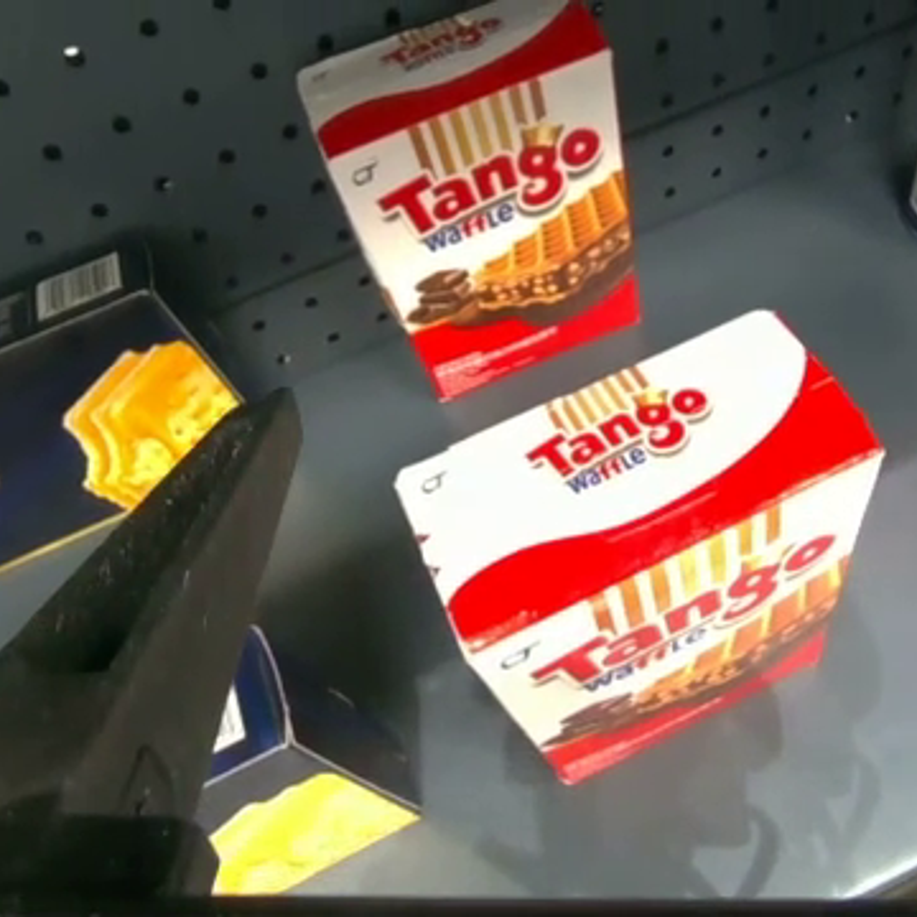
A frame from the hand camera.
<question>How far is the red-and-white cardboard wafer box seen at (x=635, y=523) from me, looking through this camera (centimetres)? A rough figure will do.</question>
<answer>The camera is 17 cm from the red-and-white cardboard wafer box seen at (x=635, y=523).</answer>
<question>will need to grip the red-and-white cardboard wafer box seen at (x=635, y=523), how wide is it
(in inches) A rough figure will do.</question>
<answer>I'd say 4 in.</answer>
